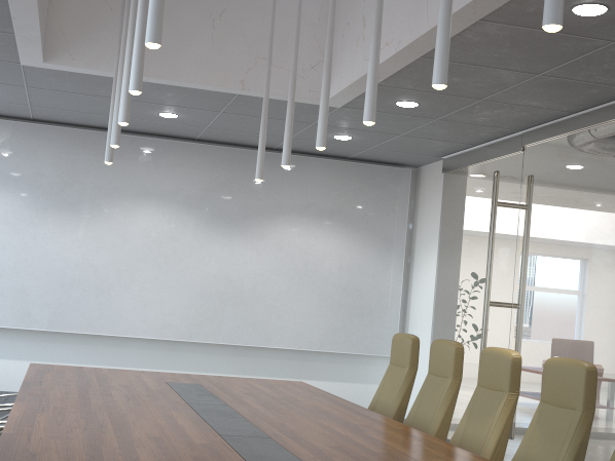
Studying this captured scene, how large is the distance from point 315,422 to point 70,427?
1551 millimetres

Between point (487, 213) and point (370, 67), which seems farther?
point (487, 213)

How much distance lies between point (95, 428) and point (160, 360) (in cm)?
709

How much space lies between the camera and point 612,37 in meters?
6.18

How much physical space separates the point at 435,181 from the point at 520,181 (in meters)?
2.31

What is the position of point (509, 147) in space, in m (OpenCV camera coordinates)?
(2.10, -0.86, 9.66)

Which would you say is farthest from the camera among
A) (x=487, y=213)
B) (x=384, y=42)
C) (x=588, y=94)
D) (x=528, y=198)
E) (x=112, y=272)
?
(x=112, y=272)

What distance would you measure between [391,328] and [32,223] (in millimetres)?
4712

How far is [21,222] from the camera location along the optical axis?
35.2 ft

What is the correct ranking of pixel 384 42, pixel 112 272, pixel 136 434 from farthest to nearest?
1. pixel 112 272
2. pixel 384 42
3. pixel 136 434

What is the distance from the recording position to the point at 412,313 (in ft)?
39.0

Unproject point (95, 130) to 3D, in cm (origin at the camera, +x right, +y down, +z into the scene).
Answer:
(-258, -121, 1103)

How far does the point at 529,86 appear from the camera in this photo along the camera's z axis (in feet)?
25.0

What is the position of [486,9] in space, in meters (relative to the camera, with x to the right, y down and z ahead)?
(1.11, -1.37, 5.78)

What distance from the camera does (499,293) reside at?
376 inches

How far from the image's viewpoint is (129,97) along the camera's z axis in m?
5.87

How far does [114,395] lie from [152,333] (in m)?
5.49

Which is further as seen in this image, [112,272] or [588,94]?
[112,272]

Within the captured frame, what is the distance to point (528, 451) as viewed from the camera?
5.02m

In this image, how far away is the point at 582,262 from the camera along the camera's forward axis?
812 centimetres

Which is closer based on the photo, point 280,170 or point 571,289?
point 571,289

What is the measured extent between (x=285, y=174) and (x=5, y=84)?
3824mm

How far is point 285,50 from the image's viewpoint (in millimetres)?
8593
